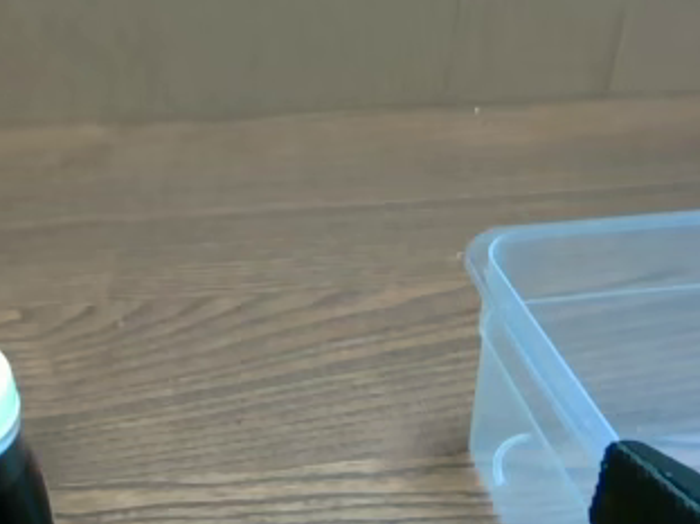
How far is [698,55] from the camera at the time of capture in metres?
0.674

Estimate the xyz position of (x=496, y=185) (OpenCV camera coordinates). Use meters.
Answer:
(0.100, -0.055, 0.529)

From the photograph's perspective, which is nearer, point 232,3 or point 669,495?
point 669,495

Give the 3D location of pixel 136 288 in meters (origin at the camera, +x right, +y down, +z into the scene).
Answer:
(-0.121, 0.015, 0.400)

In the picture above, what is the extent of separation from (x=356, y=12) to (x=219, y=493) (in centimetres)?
41.7

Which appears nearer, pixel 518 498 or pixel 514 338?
pixel 514 338

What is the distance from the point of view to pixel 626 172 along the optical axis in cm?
55.5

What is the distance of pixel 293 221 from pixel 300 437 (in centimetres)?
18.2

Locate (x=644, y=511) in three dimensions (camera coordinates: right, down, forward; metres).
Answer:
(0.034, 0.029, 0.093)

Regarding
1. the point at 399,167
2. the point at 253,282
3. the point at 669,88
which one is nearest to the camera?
the point at 253,282

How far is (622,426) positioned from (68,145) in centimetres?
42.7

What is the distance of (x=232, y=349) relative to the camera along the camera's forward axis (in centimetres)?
36.5

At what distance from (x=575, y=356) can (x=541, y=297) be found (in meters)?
0.038

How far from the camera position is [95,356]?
0.352 m

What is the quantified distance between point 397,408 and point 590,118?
15.48 inches

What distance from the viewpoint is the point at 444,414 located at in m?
0.340

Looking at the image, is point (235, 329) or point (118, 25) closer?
point (235, 329)

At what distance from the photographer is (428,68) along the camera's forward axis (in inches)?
24.64

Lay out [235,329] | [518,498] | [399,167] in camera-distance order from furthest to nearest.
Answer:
1. [399,167]
2. [235,329]
3. [518,498]

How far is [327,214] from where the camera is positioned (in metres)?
0.480

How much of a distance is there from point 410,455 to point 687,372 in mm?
127

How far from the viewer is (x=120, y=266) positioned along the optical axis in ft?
1.371

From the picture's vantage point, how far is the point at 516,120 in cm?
62.7
